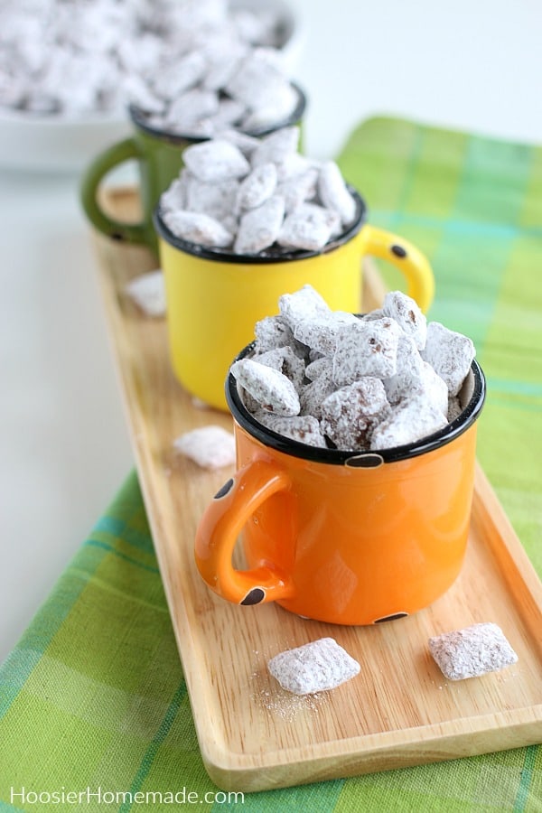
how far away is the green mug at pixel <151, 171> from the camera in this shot Depth: 60.1 centimetres.
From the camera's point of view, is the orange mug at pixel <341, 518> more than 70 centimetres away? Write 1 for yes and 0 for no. 0
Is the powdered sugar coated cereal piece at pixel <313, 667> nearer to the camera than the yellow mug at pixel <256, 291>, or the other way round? It's the powdered sugar coated cereal piece.
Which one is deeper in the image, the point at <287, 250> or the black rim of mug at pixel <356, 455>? That's the point at <287, 250>.
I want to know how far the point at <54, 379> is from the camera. About 60.4 centimetres from the camera.
